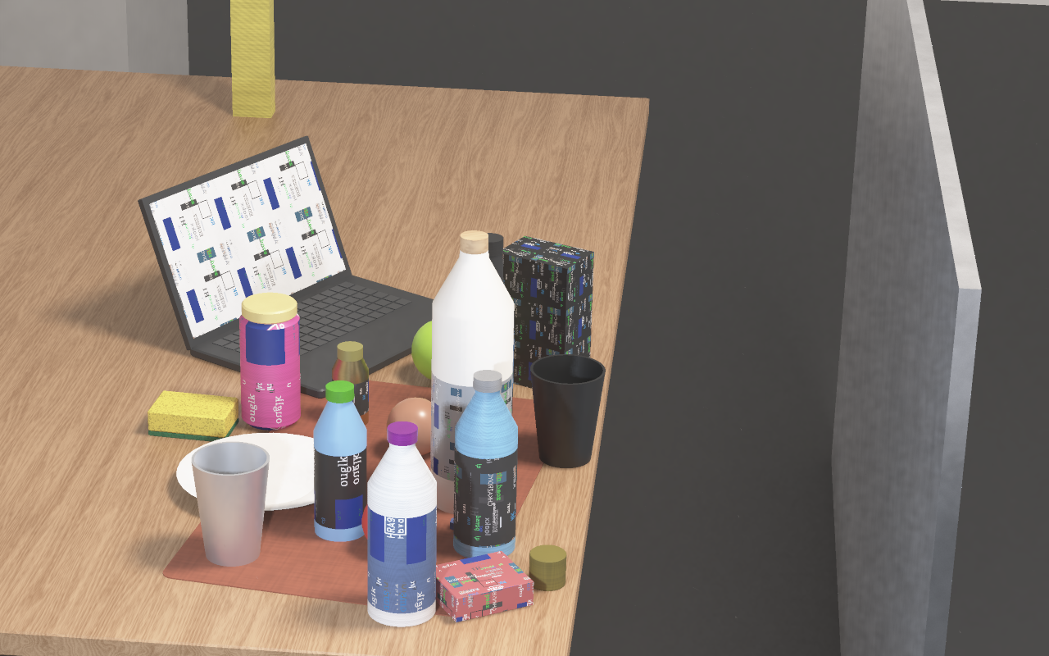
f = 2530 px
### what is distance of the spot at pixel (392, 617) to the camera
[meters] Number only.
2.54

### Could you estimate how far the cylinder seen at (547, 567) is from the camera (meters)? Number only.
2.60

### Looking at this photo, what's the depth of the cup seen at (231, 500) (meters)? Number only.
2.61

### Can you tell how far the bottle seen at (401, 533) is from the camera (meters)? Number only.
2.50

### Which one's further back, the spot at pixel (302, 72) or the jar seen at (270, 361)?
spot at pixel (302, 72)

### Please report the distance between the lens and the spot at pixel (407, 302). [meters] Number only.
3.29

